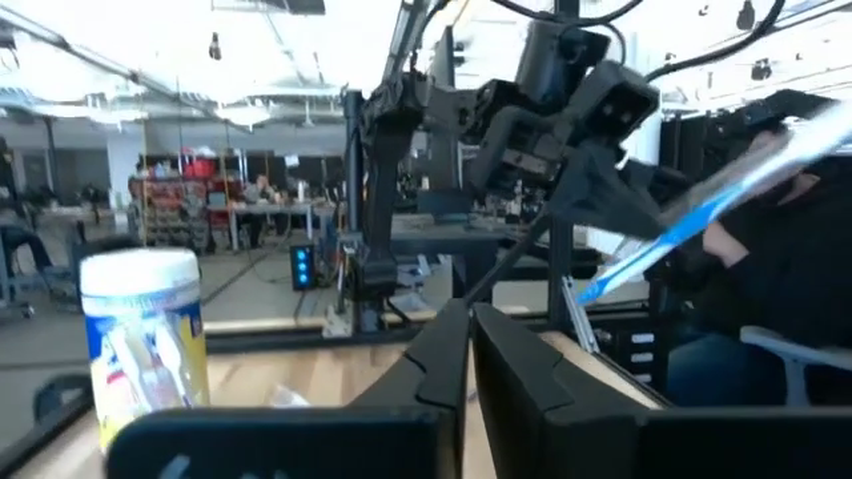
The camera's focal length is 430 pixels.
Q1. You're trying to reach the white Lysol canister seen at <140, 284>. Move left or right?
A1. left

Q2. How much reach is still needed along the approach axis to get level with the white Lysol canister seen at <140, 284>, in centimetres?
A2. about 29.3 centimetres

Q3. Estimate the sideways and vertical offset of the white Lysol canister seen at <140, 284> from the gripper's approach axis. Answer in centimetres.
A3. left: 30.2 centimetres / down: 12.9 centimetres

